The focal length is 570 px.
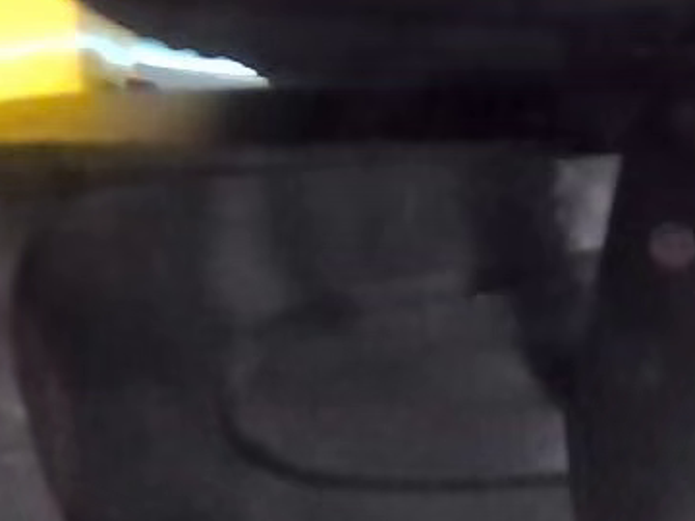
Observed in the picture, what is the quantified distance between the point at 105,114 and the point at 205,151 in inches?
0.73

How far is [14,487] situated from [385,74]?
0.334 ft

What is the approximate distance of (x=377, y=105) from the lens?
3.00 inches

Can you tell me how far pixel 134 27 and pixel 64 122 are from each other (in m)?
0.03

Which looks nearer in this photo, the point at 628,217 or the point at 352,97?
the point at 628,217

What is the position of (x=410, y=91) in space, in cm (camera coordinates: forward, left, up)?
(6.6, -0.7, 2.0)

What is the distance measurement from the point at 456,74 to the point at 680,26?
20 millimetres

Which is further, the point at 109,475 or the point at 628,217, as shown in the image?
the point at 109,475

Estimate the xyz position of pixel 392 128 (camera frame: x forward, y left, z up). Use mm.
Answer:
(76, -6, 17)

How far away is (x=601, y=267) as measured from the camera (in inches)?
2.28

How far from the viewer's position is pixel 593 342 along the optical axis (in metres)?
0.06

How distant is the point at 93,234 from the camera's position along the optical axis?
0.09m

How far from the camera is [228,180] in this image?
0.08 metres

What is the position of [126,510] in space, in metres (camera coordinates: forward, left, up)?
(0.115, 0.038, -0.044)

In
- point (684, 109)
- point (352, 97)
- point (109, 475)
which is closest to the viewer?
point (684, 109)

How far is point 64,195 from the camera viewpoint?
87 mm

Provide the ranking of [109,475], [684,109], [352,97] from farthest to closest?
1. [109,475]
2. [352,97]
3. [684,109]

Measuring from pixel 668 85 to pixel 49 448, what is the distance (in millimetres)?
111

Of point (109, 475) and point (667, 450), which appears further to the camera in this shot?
point (109, 475)

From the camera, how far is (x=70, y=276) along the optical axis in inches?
3.67

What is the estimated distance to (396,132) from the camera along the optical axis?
76 millimetres

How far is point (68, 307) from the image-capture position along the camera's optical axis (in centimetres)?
9.6

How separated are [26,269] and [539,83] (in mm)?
77
